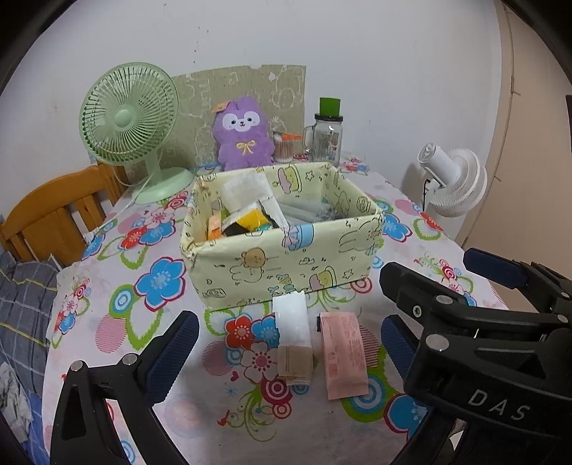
Quick check: how far is the white packet @ (293,322) from the flowered table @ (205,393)? [m]
0.112 meters
Planning a pinch grasp: is the white packet @ (293,322) narrower than the 0.08 meters finger gap?
yes
From this vantage point, how far off is the flowered table? [m]
0.162 meters
Depth check: which is nearer the camera, the pink packet @ (343,353) or the purple plush toy?
the pink packet
